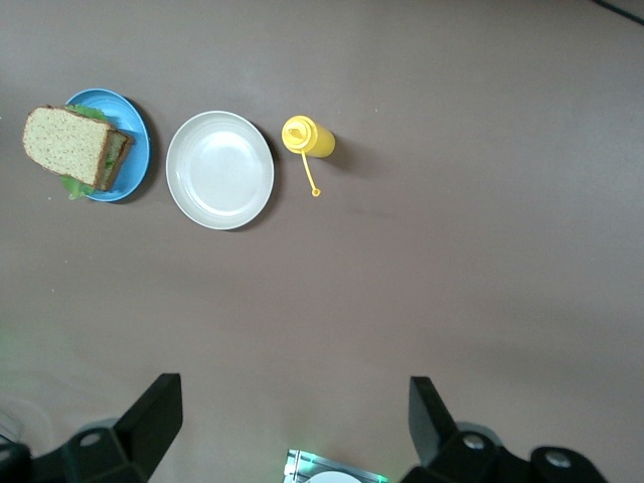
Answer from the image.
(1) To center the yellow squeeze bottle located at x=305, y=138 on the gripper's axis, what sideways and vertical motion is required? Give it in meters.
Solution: 0.010 to the left, then 0.153 up
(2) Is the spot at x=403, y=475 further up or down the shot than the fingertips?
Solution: down
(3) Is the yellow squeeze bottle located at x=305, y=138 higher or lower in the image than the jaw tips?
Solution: higher
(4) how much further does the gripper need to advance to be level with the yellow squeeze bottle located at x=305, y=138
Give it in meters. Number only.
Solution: 0.347
